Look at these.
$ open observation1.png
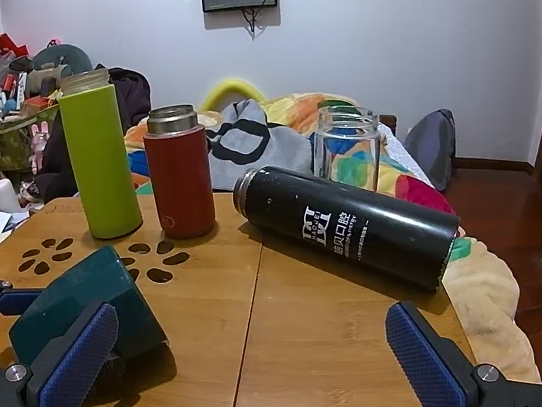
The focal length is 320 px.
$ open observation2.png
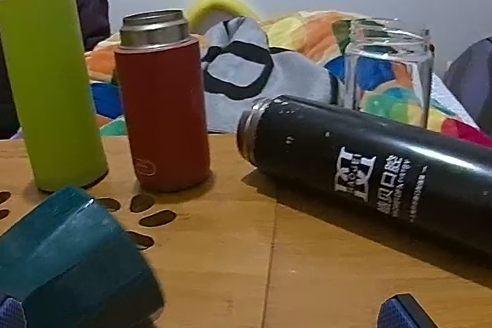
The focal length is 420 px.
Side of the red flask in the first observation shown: left.
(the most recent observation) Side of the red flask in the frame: left.
